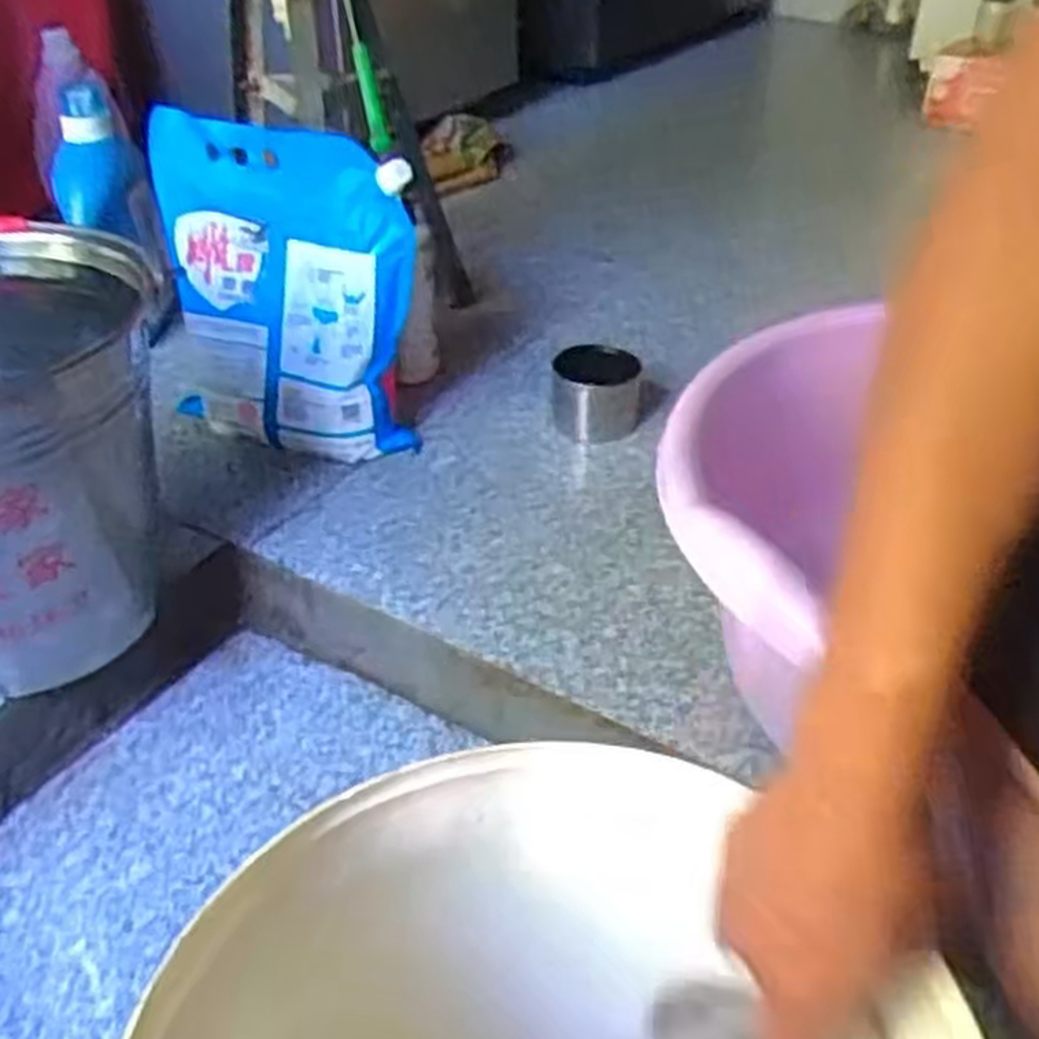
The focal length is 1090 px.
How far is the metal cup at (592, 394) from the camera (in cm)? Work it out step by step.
Edge pixels: (597, 343), (597, 444)
Real size ≈ 10.8 cm
Size in the image = 444 - 343 = 101 px
Distance from the camera = focal length · real size / size in the image = 1090 · 10.8 / 101 = 116.6 cm
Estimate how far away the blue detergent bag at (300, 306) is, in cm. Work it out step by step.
Edge pixels: (287, 128), (289, 450)
Real size ≈ 31.7 cm
Size in the image = √((289 - 287)² + (450 - 128)²) = 322 px
Distance from the camera = focal length · real size / size in the image = 1090 · 31.7 / 322 = 107.3 cm
